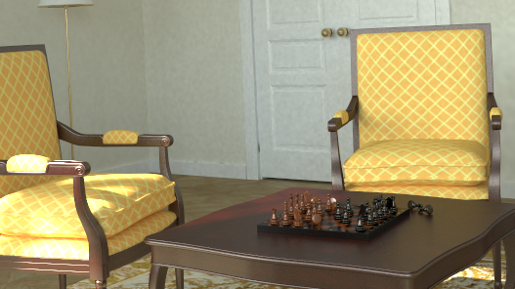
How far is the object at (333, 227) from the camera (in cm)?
269.9
